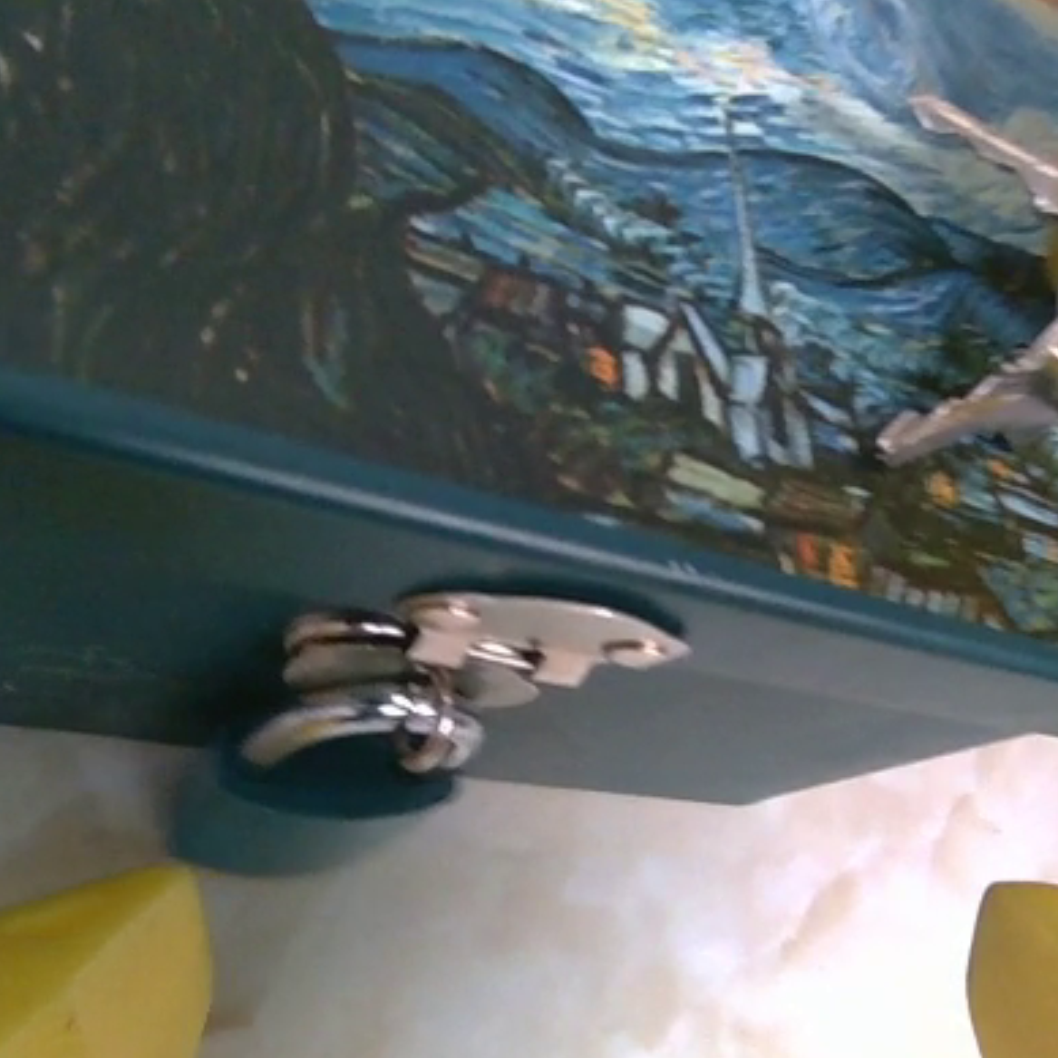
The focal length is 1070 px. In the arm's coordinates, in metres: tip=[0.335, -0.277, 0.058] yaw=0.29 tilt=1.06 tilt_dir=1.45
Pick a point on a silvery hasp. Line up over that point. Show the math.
Silvery hasp: pixel (507, 645)
Spot straight below the gripper: (378, 968)
Offset right in the image ≈ -0.019 m (as if seen from straight overhead; perspective puts the point's pixel right of the landing spot)
Offset up in the image ≈ 0.017 m
Image right, in the arm's axes = (cos(yaw), sin(yaw)) = (cos(0.29), sin(0.29)) = (0.958, 0.286)
Image up, in the arm's axes = (-sin(yaw), cos(yaw)) = (-0.286, 0.958)
Move = offset right × image right + offset up × image up = -0.019 × (0.958, 0.286) + 0.017 × (-0.286, 0.958) = (-0.023, 0.011) m
Goal = tip + move = (0.335, -0.277) + (-0.023, 0.011) = (0.312, -0.266) m
Distance to move = √((-0.023)² + 0.011²) = 0.025 m
Lined up to begin with (within 0.02 m)? 0.025 ≥ 0.02, so no
